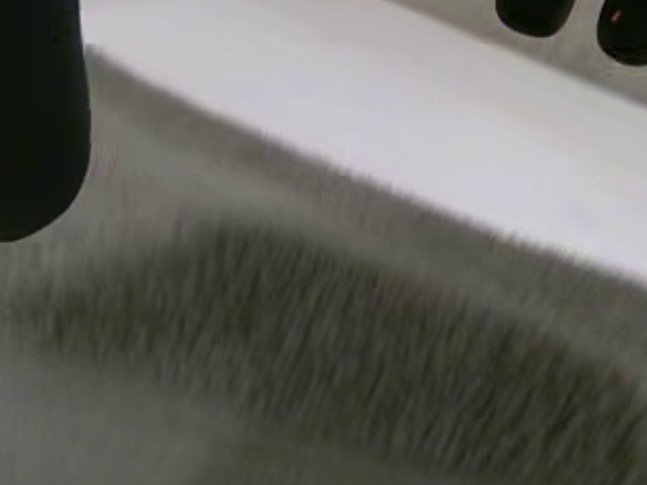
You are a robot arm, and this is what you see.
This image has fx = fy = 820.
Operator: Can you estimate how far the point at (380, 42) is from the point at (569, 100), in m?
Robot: roughly 0.142 m
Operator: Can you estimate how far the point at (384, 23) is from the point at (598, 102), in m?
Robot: roughly 0.175 m
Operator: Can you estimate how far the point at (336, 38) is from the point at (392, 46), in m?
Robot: roughly 0.042 m
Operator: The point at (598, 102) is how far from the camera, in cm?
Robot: 56.3 cm or so.
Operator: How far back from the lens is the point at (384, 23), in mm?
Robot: I'd say 627 mm.
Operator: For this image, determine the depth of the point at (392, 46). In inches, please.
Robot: 23.1 in from the camera.
